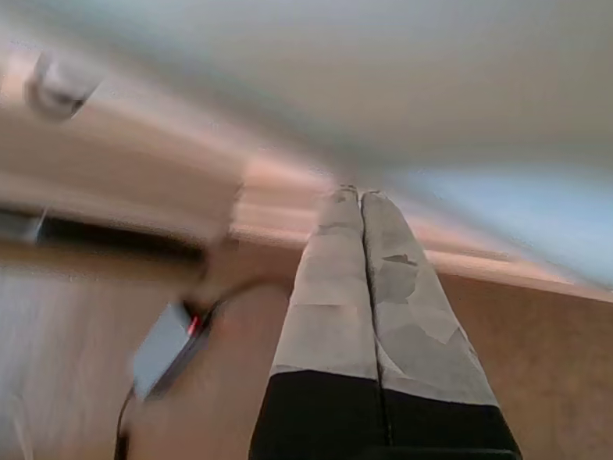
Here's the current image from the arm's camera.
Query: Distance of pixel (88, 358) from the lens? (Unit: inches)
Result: 53 in
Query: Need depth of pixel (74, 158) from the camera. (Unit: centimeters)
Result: 76 cm
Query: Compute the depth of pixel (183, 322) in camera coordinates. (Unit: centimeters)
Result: 109 cm
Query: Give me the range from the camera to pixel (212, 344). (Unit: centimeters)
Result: 110 cm
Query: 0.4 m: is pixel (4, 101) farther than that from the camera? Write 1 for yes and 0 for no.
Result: 1
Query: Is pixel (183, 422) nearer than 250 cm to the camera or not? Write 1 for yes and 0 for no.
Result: 1
